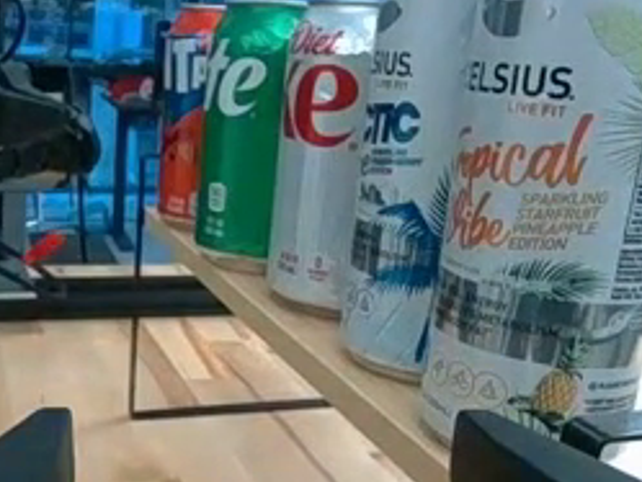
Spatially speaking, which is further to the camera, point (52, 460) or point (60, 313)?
point (60, 313)

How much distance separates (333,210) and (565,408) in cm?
12.6

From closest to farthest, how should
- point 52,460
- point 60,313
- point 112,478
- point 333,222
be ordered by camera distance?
point 52,460 → point 333,222 → point 112,478 → point 60,313

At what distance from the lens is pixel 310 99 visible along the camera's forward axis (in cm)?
33.6

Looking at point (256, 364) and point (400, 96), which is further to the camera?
point (256, 364)

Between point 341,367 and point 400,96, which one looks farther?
point 341,367

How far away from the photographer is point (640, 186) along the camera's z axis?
22.8cm

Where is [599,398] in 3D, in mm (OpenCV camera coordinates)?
(75, 44, 238)

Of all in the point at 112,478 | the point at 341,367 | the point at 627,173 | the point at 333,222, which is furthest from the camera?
the point at 112,478

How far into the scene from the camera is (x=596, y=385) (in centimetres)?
23.7

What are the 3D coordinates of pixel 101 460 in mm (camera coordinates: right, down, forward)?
(-126, 125, 459)

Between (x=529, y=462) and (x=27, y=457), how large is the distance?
5.3 centimetres

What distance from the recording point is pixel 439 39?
258mm

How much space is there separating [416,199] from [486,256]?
4.5 centimetres

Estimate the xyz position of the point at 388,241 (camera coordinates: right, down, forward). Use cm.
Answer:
(2.0, 0.0, 27.4)

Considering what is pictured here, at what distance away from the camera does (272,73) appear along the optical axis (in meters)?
0.393

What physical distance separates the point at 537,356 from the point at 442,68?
9.0 cm

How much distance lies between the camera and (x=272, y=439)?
0.510 m

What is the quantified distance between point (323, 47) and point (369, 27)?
0.019m

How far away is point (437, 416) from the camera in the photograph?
0.821 feet

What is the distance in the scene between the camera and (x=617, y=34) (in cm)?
21.8

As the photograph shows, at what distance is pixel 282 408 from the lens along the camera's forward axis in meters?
0.562

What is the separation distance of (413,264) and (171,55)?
0.246 metres
